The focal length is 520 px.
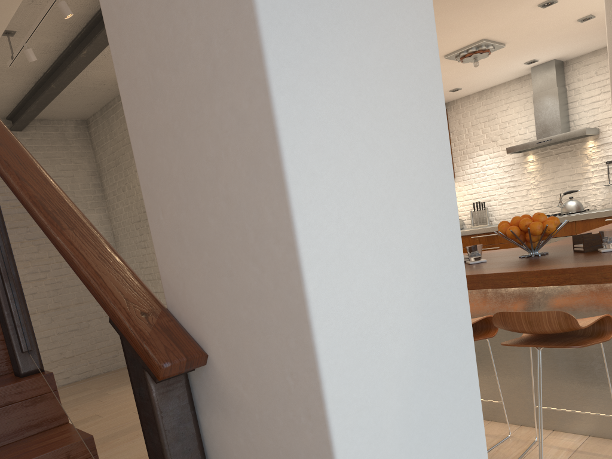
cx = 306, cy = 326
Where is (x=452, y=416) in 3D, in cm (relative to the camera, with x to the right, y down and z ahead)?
(29, 18, 104)

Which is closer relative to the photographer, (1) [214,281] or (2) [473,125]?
(1) [214,281]

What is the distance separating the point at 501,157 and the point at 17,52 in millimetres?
6132

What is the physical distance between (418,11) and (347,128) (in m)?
0.32

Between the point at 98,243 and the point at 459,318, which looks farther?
the point at 98,243

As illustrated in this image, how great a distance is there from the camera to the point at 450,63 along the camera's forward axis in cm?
576

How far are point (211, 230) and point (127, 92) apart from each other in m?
0.35

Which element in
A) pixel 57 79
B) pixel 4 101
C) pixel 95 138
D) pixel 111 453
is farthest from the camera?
pixel 95 138

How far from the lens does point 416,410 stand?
0.96 m

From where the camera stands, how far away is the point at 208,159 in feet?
2.86

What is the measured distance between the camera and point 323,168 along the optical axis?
80 cm

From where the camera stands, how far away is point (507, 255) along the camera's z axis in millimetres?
3018

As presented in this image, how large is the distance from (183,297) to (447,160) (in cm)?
59

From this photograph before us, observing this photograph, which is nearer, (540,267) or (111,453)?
(111,453)

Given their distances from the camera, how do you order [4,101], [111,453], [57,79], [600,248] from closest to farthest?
[111,453] < [600,248] < [57,79] < [4,101]

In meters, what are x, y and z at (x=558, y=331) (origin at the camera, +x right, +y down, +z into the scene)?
(1.03, 0.02, 2.13)

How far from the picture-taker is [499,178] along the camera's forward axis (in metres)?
7.54

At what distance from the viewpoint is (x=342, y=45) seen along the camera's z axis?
0.82 meters

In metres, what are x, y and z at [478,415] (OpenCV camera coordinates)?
(0.37, 0.19, 1.11)

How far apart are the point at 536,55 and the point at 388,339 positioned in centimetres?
660

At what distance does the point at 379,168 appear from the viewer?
2.90 ft

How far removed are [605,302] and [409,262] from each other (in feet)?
6.27

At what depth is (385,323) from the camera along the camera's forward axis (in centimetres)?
90
